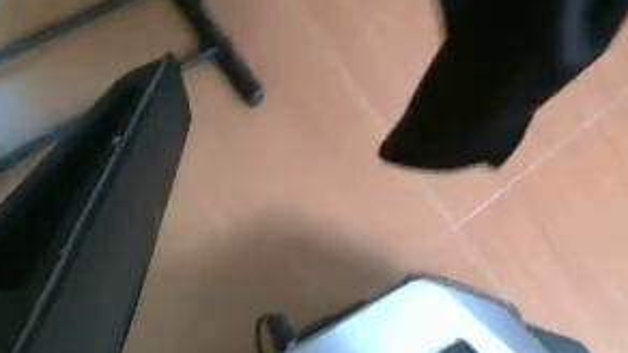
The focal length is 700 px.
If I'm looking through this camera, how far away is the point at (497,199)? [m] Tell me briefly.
The range from the camera to the point at (497,199) is 1.306 meters.
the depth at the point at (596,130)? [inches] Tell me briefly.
The point at (596,130) is at a depth of 55.0 inches.
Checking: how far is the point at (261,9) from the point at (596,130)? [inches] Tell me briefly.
The point at (261,9) and the point at (596,130) are 28.5 inches apart.
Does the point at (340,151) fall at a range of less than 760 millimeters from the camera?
No.
